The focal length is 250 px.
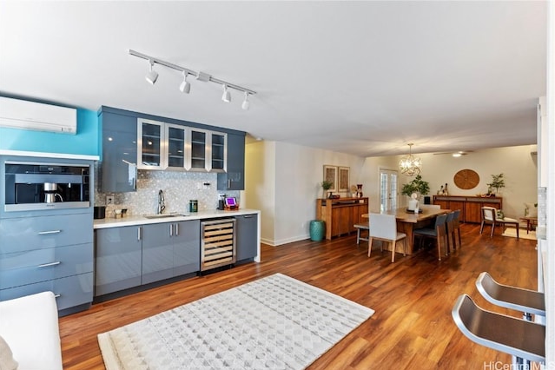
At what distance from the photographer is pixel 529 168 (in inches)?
313

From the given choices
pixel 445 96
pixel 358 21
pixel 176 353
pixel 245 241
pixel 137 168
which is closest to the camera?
pixel 358 21

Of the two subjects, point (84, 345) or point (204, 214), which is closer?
point (84, 345)

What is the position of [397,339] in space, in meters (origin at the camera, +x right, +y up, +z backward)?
(1.04, -1.34, -2.20)

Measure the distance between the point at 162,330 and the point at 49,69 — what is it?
2.40m

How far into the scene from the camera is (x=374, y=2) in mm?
1296

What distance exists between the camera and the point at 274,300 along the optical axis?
285 cm

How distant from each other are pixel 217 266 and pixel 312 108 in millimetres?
2588

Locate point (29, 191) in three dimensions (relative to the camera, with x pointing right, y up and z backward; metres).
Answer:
(-2.33, -0.06, -2.38)

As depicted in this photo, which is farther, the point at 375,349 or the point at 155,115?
the point at 155,115

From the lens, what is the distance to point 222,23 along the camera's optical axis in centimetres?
147

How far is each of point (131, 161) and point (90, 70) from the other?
4.46 ft

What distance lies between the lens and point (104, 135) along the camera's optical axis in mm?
3025

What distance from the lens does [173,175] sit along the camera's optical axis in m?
3.89

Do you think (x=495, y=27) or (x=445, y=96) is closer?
(x=495, y=27)

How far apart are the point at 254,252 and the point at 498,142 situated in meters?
5.31

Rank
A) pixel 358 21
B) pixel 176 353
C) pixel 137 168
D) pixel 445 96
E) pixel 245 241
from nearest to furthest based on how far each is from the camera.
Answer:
pixel 358 21 < pixel 176 353 < pixel 445 96 < pixel 137 168 < pixel 245 241

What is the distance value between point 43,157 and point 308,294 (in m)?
3.11

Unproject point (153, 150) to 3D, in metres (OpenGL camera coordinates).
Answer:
(-1.68, 0.46, -3.43)

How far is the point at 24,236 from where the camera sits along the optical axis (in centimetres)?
235

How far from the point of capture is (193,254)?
349cm

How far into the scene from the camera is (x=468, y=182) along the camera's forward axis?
907cm

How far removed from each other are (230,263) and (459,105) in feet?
11.9
